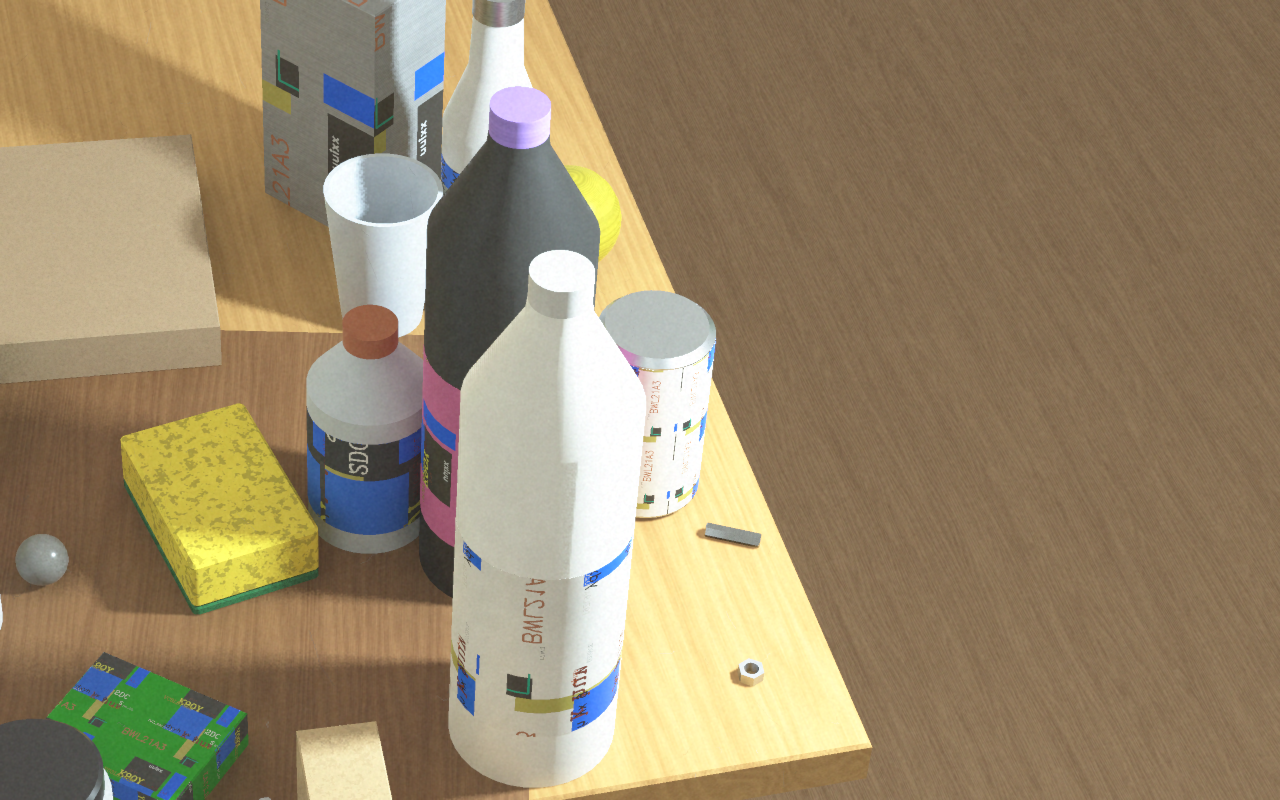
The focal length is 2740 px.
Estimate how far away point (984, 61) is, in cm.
333.2
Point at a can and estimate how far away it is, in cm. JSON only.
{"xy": [671, 387], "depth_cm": 150.3}
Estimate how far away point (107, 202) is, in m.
1.70
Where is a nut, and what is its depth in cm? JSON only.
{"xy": [753, 668], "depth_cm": 149.0}
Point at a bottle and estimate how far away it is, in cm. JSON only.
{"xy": [365, 436], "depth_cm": 147.7}
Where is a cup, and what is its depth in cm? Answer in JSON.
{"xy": [381, 232], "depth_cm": 160.3}
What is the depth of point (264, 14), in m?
1.68
